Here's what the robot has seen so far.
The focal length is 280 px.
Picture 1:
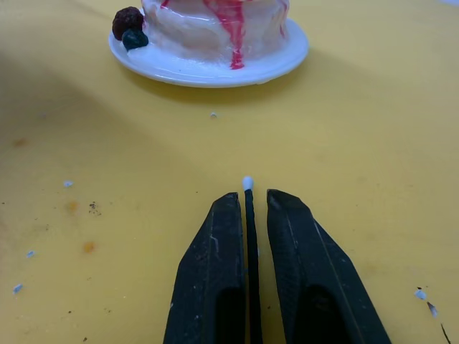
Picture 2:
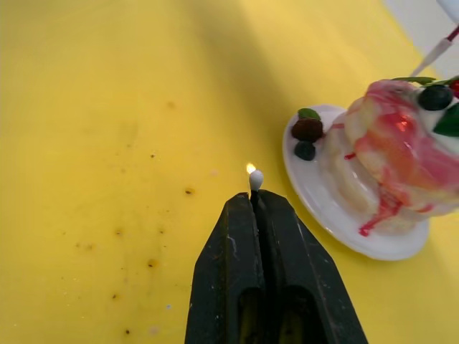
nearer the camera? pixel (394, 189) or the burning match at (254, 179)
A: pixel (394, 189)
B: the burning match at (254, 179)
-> B
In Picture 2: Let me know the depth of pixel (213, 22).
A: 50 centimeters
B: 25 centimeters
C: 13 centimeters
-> B
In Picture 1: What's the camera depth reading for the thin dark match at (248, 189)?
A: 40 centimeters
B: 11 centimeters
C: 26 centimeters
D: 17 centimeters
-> B
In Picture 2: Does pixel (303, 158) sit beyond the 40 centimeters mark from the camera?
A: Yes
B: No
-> B
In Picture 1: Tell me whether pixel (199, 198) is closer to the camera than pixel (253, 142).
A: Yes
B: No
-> A
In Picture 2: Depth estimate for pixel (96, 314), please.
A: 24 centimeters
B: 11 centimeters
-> B
